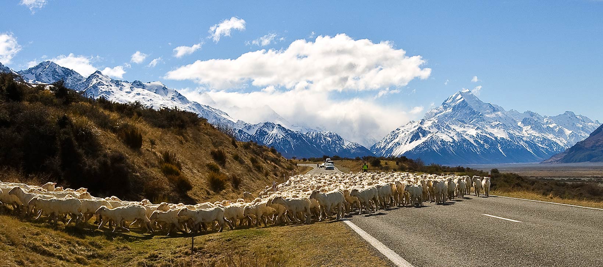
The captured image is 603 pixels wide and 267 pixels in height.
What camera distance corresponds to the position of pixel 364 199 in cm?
1697

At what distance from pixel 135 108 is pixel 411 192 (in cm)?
2588

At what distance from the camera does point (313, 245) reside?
10.2 metres

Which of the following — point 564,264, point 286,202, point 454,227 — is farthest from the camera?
point 286,202

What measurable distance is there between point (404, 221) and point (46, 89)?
26.2 metres

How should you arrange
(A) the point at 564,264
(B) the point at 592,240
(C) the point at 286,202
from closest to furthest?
1. (A) the point at 564,264
2. (B) the point at 592,240
3. (C) the point at 286,202

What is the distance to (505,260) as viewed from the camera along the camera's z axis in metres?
7.66

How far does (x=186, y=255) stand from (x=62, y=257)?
2.72 meters

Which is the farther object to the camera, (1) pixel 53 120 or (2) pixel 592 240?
(1) pixel 53 120

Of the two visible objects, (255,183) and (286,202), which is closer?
(286,202)

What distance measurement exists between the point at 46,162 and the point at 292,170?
38452mm

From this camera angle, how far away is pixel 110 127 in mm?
25641

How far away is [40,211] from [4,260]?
158 inches

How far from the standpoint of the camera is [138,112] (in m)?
34.8

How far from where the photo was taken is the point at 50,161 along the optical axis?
18.7 metres

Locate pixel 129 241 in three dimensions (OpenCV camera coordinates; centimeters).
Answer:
(-469, 295, 1190)

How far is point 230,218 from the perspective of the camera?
47.2 ft

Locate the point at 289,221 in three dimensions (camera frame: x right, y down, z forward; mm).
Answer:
(-423, 3033, 15008)

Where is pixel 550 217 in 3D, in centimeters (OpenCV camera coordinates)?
(728, 245, 1275)

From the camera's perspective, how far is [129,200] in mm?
19172

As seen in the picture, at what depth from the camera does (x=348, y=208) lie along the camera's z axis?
1666 centimetres

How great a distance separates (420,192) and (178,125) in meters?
22.5

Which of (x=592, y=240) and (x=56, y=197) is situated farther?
(x=56, y=197)
